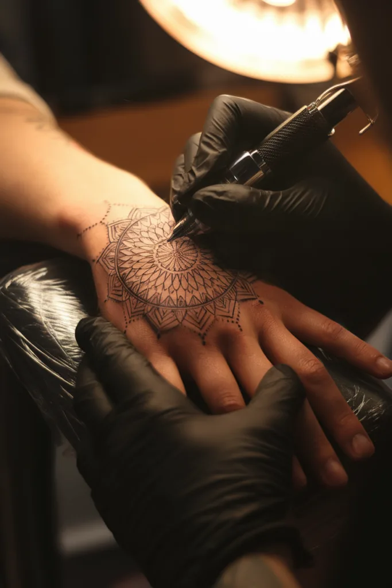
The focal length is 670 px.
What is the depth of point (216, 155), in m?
0.324
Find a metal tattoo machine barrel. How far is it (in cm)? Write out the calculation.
Location: (286, 145)
Edge pixels: (170, 237), (358, 80)
Size in pixels = √((358 − 170)² + (237 − 80)²) = 245 px
Physical size ≈ 11.5 cm
Depth = focal length × physical size ÷ size in pixels = 670 × 11.5 ÷ 245 = 31.4 cm
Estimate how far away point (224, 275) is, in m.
0.325
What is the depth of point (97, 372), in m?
0.292
